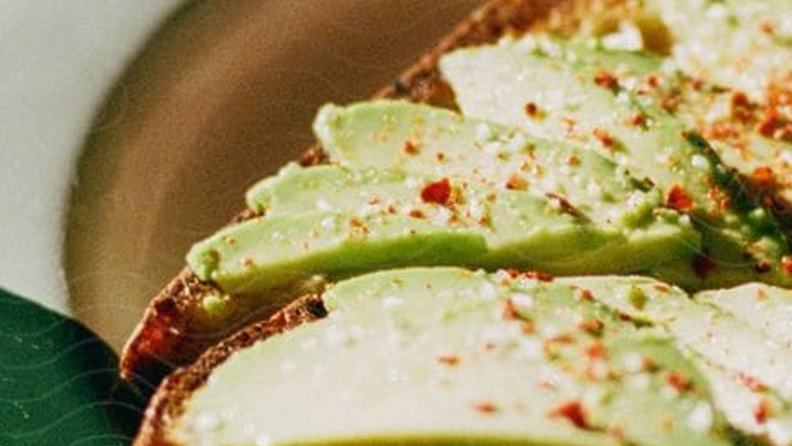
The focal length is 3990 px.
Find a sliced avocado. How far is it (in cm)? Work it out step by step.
Position in the image: (463, 383)
Endpoints: (210, 376), (710, 395)
Size in the image = √((710 - 210)² + (395 - 376)²) = 500 px
Real size ≈ 5.4 cm
Distance from the camera = focal length · real size / size in the image = 3990 · 5.4 / 500 = 43.1 cm
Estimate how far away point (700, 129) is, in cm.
47.8
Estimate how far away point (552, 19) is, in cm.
50.4
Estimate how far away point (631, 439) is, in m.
0.422
